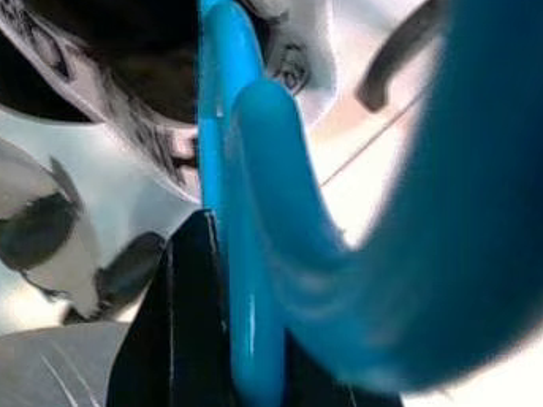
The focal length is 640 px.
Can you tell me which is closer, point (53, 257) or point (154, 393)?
point (154, 393)

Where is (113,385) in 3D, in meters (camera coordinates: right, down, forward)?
(-0.018, 0.021, 0.073)

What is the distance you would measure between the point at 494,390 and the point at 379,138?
32.4 centimetres

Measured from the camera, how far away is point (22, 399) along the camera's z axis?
30.2cm

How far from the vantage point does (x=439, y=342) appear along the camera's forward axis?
2.66 inches

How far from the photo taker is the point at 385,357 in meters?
0.068

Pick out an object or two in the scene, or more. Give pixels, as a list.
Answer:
- blue hanger [249,181]

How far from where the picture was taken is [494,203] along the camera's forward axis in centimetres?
6.4

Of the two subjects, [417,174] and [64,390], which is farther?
[64,390]

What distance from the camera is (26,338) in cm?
34.2

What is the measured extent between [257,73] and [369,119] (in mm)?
800

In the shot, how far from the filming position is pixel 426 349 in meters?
0.068

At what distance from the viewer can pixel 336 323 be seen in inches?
2.65

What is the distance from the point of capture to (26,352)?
1.076 feet

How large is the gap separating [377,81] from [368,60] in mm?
126

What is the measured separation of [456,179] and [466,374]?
0.021 m

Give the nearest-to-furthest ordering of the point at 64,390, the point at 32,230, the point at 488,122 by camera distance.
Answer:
1. the point at 488,122
2. the point at 64,390
3. the point at 32,230

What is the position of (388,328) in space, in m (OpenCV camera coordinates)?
(0.011, 0.012, 0.067)
